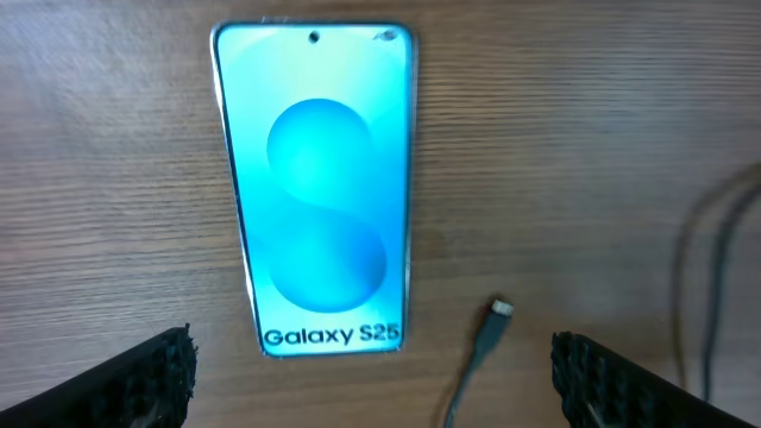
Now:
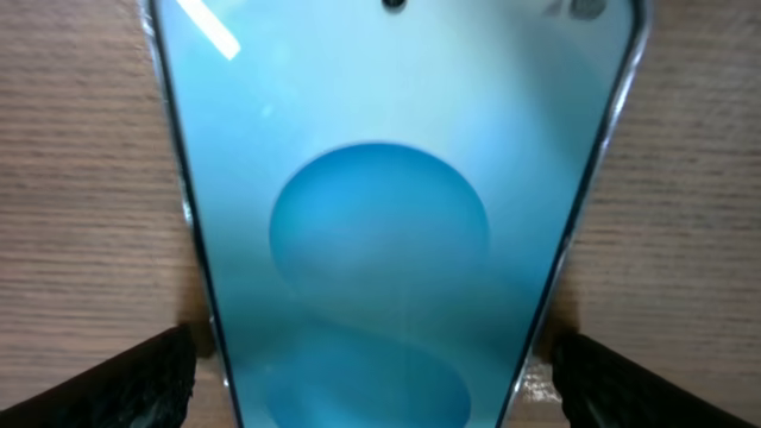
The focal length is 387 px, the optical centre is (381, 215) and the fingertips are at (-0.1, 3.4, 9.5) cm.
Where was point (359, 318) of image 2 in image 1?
[320, 202]
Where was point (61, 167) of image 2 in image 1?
[155, 129]
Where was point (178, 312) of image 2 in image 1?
[214, 215]
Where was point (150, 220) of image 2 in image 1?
[201, 156]
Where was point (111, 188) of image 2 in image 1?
[180, 139]
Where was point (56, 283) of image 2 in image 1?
[143, 202]
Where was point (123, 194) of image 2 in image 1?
[186, 142]
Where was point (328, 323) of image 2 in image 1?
[303, 208]
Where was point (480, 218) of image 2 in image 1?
[365, 130]
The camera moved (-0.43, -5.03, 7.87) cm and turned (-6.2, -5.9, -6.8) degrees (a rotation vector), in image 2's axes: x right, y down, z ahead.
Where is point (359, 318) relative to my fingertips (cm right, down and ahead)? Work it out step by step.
In image 1: (320, 202)
Lens distortion: small
Without the rotation = (320, 202) rotated by (6.2, 5.9, 6.8) degrees = (364, 155)
Shift in y = 155 - 318 = -163 px
Pixels from centre = 155 - 215 = -60 px
Depth = (focal length * move down - pixels from centre * move ahead) / shift = (387 * (-5.03) - (-60) * 7.87) / (-163) = (-1946.61 - (-472.2)) / (-163) = -1474.41 / (-163) = 9.0 cm
Right of the camera = (x - centre x) * depth / focal length = (359 - 381) * 9.0 / 387 = -0.5 cm
Down from the camera = (y - centre y) * depth / focal length = (318 - 215) * 9.0 / 387 = 2.4 cm
From the fingertips = (right, down, depth) - fingertips = (-0.5, 2.4, 9.0) - (-0.1, 3.4, 9.5) = (-0.4, -1.0, -0.5) cm
Would closing now pinch that exact spot? maybe
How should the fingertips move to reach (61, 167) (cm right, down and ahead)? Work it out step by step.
In image 1: (155, 129)
Lens distortion: small
Without the rotation = (155, 129) rotated by (6.2, 5.9, 6.8) degrees = (213, 66)
Shift in x = 213 - 61 = 152 px
Pixels from centre = 213 - 381 = -168 px
Depth = (focal length * move right - pixels from centre * move ahead) / shift = (387 * (-0.43) - (-168) * 7.87) / 152 = (-166.41 - (-1322.16)) / 152 = 1155.75 / 152 = 7.6 cm
Right of the camera: about -6.4 cm
Down from the camera: about -1.0 cm
From the fingertips = (right, down, depth) - fingertips = (-6.4, -1.0, 7.6) - (-0.1, 3.4, 9.5) = (-6.3, -4.4, -1.9) cm
Would closing now pinch that exact spot? no
